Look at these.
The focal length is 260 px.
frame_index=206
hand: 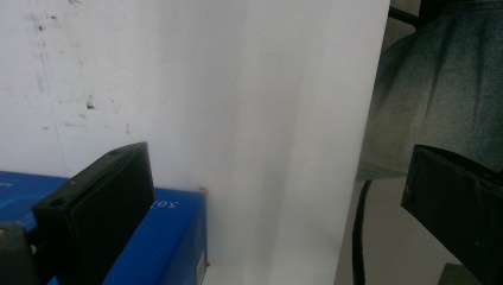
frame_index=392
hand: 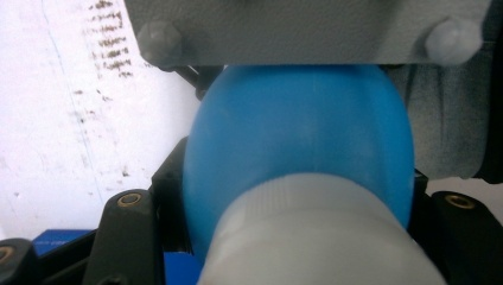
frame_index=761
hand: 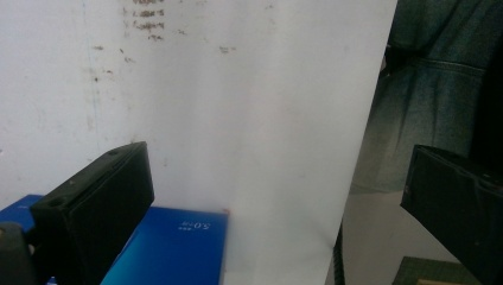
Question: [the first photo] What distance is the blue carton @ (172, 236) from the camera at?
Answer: Depth: 20.0cm.

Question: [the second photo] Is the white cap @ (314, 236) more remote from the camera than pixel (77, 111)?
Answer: nope

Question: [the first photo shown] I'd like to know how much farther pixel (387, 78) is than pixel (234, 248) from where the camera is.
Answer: 7.0cm farther.

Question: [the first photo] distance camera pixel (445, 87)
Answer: Around 31.1cm.

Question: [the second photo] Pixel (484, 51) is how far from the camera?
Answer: Roughly 31.2cm from the viewpoint.

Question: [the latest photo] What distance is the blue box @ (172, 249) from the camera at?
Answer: 25.4cm, roughly.

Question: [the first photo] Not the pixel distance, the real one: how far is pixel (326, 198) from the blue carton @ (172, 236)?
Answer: Just about 14.4cm.

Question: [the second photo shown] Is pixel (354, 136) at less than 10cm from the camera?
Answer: yep

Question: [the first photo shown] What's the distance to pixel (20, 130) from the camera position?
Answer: It's roughly 25.9cm from the lens.

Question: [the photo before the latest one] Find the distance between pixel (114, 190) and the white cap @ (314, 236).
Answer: About 31.9cm.

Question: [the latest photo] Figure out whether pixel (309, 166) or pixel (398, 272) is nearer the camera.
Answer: Pixel (309, 166) is closest.

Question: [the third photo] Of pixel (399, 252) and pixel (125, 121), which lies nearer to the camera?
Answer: That would be pixel (125, 121).

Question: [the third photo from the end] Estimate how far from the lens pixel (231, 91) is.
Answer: That's 22.6cm.

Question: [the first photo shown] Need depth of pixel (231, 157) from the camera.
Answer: Close to 24.5cm.

